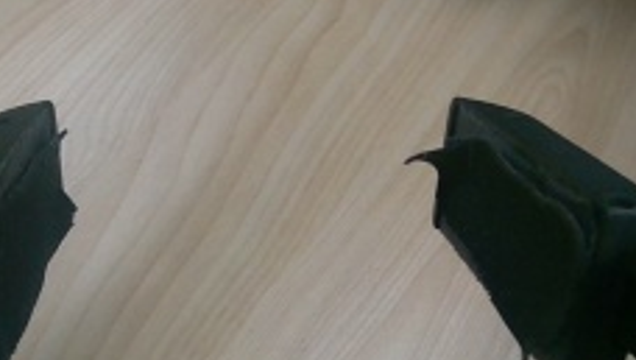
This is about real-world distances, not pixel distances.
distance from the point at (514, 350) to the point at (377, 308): 59 mm
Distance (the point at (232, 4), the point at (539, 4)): 182 mm
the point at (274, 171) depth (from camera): 267 mm
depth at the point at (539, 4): 369 mm
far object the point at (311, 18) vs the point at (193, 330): the point at (311, 18)
